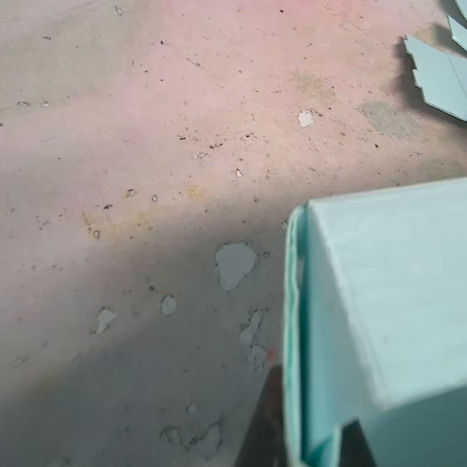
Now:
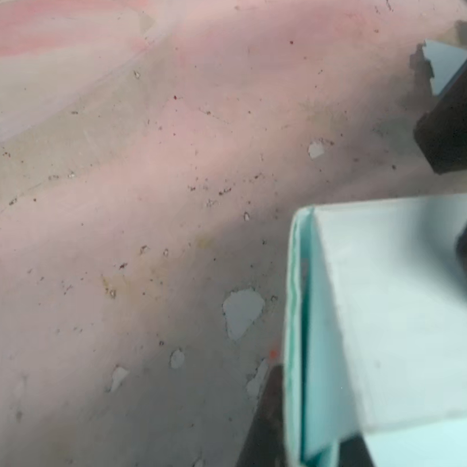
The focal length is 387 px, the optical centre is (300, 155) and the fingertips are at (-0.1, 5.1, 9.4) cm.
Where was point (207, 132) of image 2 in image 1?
[197, 84]
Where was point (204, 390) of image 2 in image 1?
[197, 337]
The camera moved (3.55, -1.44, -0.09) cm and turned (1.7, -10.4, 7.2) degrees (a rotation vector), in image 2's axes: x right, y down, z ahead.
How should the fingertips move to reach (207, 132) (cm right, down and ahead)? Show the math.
Match in image 1: (197, 84)
Lens distortion: small
Without the rotation = (197, 84) rotated by (-1.7, 10.4, -7.2) degrees = (263, 107)
Parallax in x = 263 - 207 = 56 px
Pixels from centre = 263 - 300 = -37 px
Depth = (focal length × move right - pixels from centre × move ahead) / parallax = (387 × 3.55 - (-37) × (-0.09)) / 56 = (1373.85 - 3.33) / 56 = 1370.52 / 56 = 24.5 cm
Right of the camera ≈ -5.9 cm
Down from the camera ≈ -1.3 cm
From the fingertips = (right, down, depth) - fingertips = (-5.9, -1.3, 24.5) - (-0.1, 5.1, 9.4) = (-5.8, -6.4, 15.1) cm
Between the fingers? no
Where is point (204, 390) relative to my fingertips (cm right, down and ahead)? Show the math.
Match in image 1: (197, 337)
Lens distortion: small
Without the rotation = (197, 337) rotated by (-1.7, 10.4, -7.2) degrees = (292, 353)
Parallax in x = 292 - 204 = 88 px
Pixels from centre = 292 - 300 = -8 px
Depth = (focal length × move right - pixels from centre × move ahead) / parallax = (387 × 3.55 - (-8) × (-0.09)) / 88 = (1373.85 - 0.72) / 88 = 1373.13 / 88 = 15.6 cm
Right of the camera ≈ -3.8 cm
Down from the camera ≈ 8.8 cm
From the fingertips = (right, down, depth) - fingertips = (-3.8, 8.8, 15.6) - (-0.1, 5.1, 9.4) = (-3.7, 3.7, 6.2) cm
Between the fingers? no
